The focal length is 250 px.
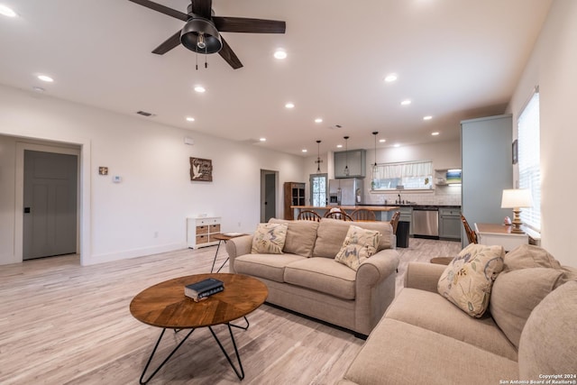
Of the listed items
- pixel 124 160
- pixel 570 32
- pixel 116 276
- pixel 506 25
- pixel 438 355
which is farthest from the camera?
pixel 124 160

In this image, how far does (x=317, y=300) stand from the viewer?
2.27 meters

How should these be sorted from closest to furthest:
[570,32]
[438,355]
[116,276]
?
[438,355] < [570,32] < [116,276]

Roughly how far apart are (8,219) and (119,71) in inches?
143

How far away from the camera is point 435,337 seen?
123 centimetres

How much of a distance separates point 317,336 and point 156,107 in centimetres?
435

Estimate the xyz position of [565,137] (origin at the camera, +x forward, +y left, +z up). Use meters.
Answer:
(1.83, -2.04, 0.41)

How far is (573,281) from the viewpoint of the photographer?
900mm

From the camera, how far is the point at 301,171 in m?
9.48

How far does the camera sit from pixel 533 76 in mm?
2652

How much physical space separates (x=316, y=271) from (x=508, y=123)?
3929 millimetres

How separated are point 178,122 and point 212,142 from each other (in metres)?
1.16

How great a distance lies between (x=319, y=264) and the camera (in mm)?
2443

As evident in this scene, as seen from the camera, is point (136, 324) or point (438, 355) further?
point (136, 324)

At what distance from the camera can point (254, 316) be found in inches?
96.7

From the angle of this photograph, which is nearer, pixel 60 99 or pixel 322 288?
pixel 322 288

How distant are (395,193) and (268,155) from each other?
416cm

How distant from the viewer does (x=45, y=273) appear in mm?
3826

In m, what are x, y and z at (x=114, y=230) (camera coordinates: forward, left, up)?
(4.55, 3.18, -0.69)

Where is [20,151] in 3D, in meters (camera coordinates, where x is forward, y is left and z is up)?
(4.52, 4.88, 0.74)

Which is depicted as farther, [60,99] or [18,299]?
[60,99]

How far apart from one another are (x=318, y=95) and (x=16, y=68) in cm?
387

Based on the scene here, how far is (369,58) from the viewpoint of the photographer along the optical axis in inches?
109
